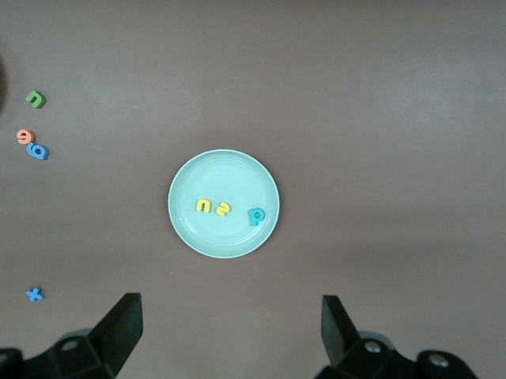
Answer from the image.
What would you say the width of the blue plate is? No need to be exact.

20 cm

